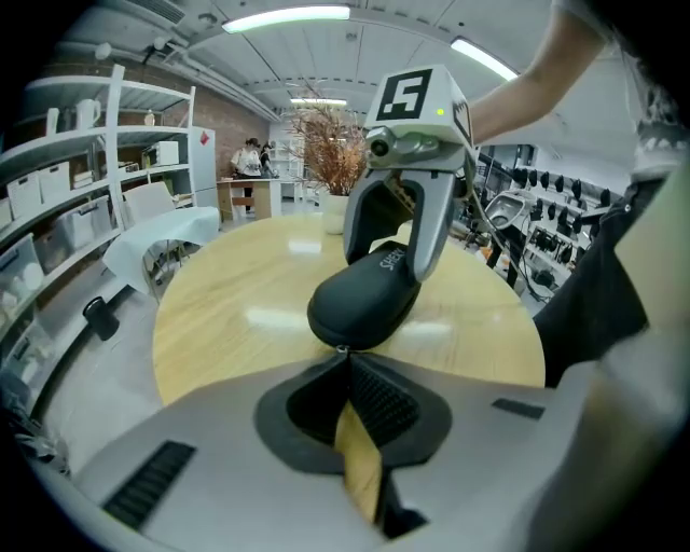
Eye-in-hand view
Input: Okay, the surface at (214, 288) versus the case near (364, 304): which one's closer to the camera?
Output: case near (364, 304)
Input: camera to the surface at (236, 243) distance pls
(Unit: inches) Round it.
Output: 10
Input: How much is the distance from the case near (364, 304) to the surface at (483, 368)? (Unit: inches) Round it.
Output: 5
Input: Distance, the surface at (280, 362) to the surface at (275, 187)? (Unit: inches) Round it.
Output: 124
